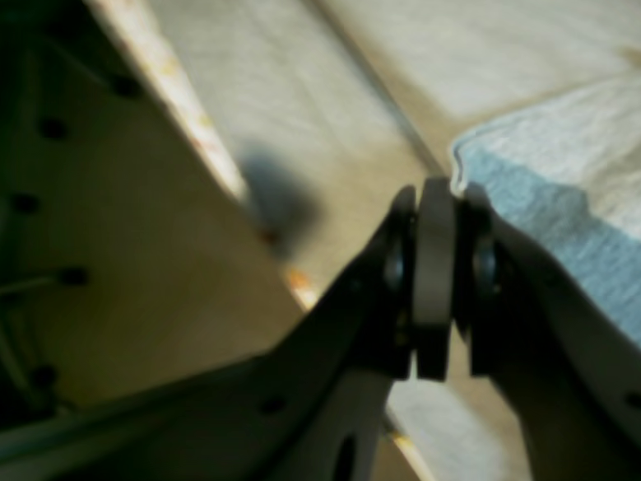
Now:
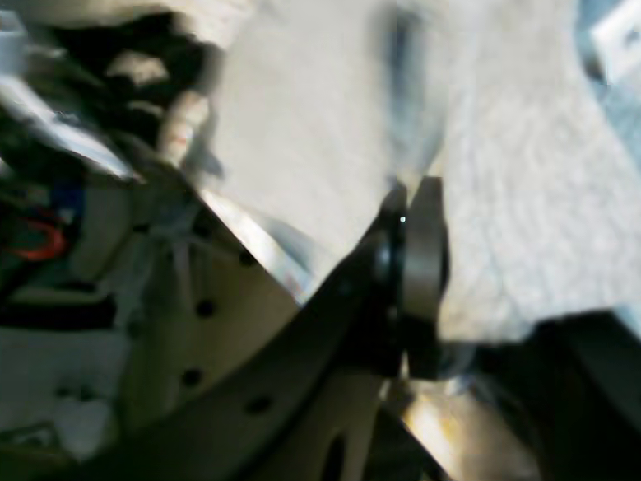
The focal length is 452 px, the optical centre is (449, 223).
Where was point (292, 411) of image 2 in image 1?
on the gripper
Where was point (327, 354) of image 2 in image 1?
on the gripper
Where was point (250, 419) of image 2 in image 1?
on the gripper
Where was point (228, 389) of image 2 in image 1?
on the gripper
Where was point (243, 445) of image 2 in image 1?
on the gripper
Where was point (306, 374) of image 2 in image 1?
on the gripper
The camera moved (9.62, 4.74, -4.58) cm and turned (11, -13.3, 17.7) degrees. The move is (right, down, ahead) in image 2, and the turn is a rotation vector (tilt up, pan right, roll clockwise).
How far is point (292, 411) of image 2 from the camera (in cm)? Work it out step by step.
In image 1: it moves with the camera, so can't triangulate
Depth by eye ≈ 5.6 cm
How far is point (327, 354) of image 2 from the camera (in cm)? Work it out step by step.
In image 1: it moves with the camera, so can't triangulate
Depth by eye ≈ 6.6 cm
